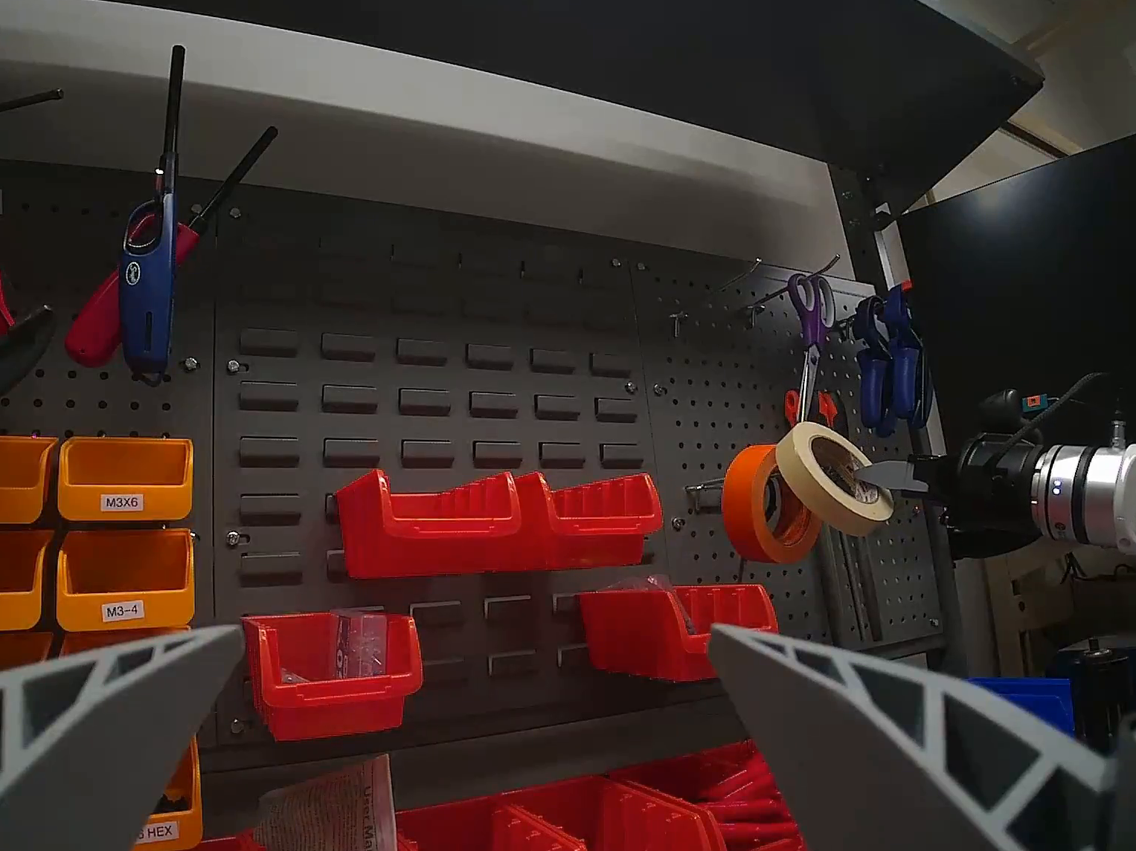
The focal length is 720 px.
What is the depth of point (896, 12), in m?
0.694
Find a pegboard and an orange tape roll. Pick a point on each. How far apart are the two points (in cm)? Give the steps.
Pegboard: pixel (444, 349), depth ≈ 71.5 cm
Orange tape roll: pixel (768, 523), depth ≈ 71.3 cm
Offset in the image plane ≈ 36.7 cm
Depth offset = 71.5 - 71.3 = 0.2 cm
Total distance = √(offset in the image plane² + depth offset²) = √(36.7² + 0.2²) = 36.7 cm
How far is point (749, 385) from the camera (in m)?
0.868
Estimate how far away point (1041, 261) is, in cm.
72.5
